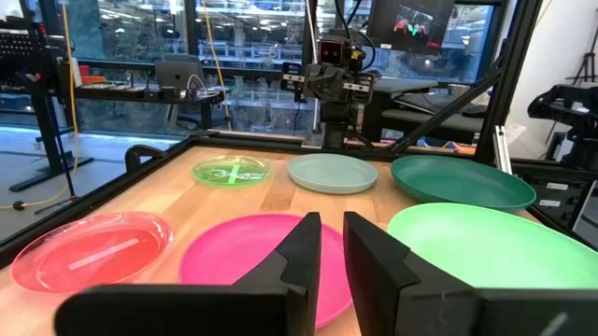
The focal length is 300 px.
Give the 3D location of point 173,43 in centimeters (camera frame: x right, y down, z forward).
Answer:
(-141.4, -140.5, 330.7)

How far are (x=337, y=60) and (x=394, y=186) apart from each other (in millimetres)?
273

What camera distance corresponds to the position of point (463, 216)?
1.431 ft

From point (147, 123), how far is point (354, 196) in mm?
3581

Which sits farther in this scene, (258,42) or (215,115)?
(258,42)

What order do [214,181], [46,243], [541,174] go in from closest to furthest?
[46,243]
[214,181]
[541,174]

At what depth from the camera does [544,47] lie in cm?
279.5

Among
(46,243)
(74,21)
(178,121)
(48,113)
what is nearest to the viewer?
(46,243)

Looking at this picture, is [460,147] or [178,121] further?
[178,121]

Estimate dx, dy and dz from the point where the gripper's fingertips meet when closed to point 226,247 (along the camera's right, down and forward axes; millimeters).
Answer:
(-107, 80, 280)

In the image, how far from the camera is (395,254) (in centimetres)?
7.2

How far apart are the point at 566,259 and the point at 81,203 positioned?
0.65 m

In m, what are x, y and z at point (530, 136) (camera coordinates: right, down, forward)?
(2.331, -0.349, 3.052)

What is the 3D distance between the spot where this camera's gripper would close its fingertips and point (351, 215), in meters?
0.01

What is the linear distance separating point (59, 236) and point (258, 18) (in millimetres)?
3273

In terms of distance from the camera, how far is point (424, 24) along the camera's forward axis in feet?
3.92

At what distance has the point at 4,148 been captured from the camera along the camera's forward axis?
2796 millimetres

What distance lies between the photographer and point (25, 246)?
0.35m

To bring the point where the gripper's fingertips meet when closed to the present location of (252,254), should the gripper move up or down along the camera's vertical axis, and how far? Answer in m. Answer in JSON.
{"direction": "down", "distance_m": 0.086}

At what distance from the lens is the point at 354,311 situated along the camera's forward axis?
0.31m

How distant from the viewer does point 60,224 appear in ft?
1.30

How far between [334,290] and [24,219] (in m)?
2.26

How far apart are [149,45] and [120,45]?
34.1cm

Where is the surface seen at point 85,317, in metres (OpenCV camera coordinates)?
(-0.026, 0.018, 0.036)

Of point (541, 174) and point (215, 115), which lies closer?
point (541, 174)

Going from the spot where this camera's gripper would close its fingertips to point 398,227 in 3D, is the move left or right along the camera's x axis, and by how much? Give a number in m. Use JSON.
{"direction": "right", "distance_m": 0.117}

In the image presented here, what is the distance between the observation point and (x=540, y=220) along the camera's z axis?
511 mm
